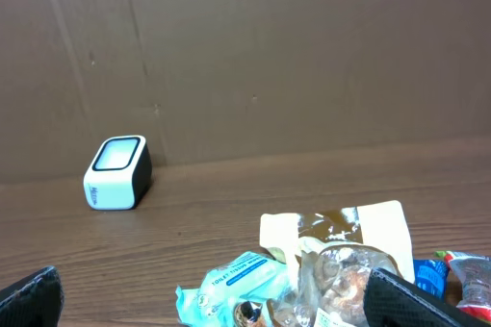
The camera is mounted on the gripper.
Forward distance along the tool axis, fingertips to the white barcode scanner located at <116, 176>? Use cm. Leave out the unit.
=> 37.8
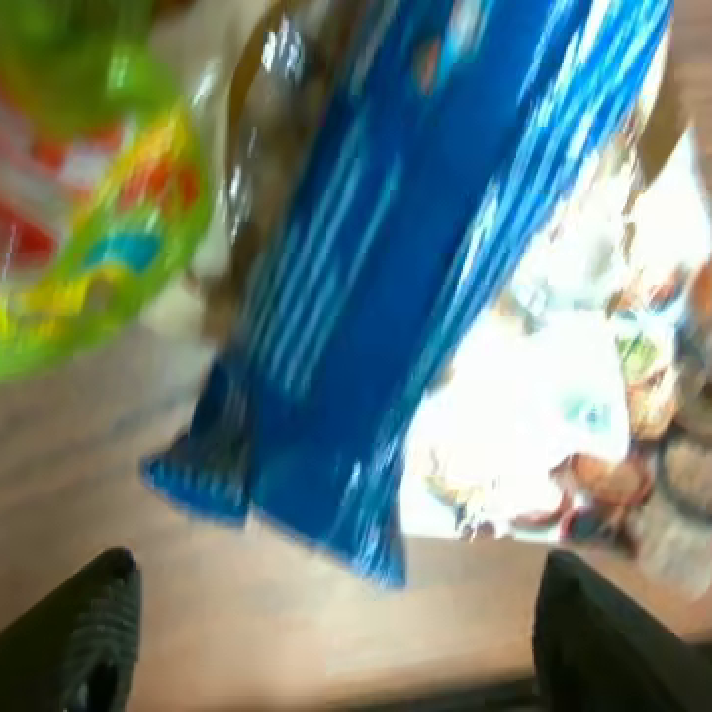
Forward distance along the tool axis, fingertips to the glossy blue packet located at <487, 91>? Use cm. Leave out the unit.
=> 2.4
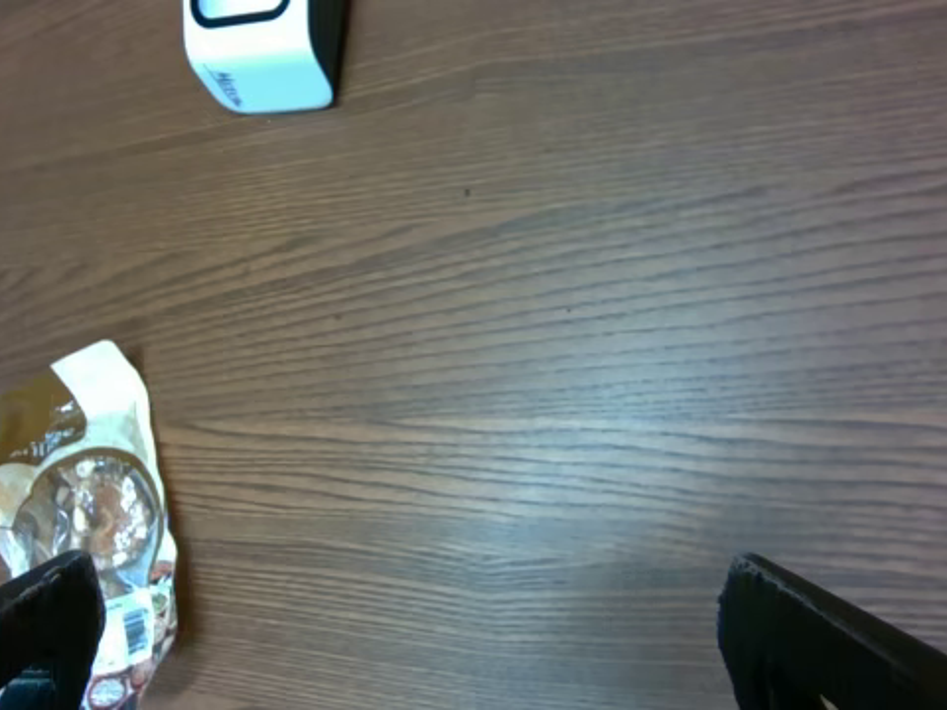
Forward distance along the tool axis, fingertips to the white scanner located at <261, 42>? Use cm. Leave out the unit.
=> 35.8
